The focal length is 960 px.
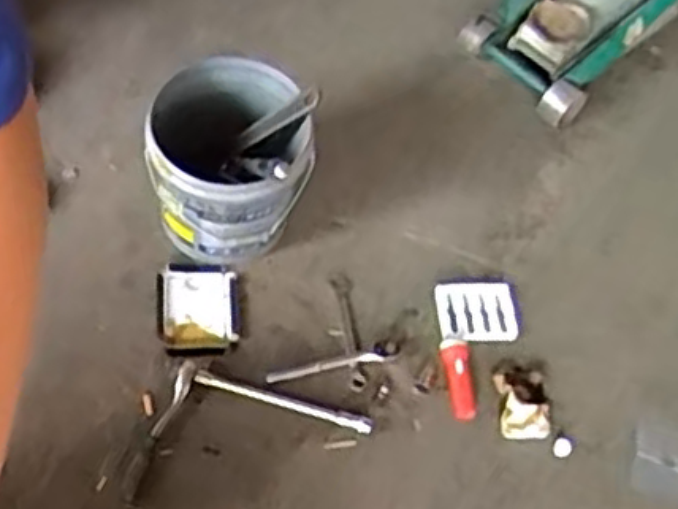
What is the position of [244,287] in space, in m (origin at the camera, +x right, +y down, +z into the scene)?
(-0.164, 0.058, 1.664)

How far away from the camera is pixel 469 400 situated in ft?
5.199

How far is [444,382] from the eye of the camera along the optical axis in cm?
160.3

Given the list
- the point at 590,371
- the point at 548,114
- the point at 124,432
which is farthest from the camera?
the point at 548,114

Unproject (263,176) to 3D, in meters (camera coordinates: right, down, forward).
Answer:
(-0.111, -0.114, 1.414)

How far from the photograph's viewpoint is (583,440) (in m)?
1.576

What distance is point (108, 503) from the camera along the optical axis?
142.7cm

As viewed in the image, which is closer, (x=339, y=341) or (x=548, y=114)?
(x=339, y=341)

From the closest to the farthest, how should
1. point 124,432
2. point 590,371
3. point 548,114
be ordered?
point 124,432 < point 590,371 < point 548,114

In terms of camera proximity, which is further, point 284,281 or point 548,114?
point 548,114

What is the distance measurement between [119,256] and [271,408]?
374 millimetres

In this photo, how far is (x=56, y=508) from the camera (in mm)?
1420

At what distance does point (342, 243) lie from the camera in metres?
1.713

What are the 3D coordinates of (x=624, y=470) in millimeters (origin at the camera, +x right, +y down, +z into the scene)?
(434, 334, 1576)

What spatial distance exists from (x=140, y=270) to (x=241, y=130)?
0.953 ft

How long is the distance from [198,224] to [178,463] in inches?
14.98

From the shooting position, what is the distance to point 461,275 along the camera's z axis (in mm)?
1696

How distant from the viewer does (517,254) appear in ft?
5.779

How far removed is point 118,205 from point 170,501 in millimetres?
565

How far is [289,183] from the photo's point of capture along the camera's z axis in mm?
1450

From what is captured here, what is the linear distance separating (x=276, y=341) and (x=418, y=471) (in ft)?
1.017

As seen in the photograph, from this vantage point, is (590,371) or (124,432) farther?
(590,371)

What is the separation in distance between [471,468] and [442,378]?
151 mm
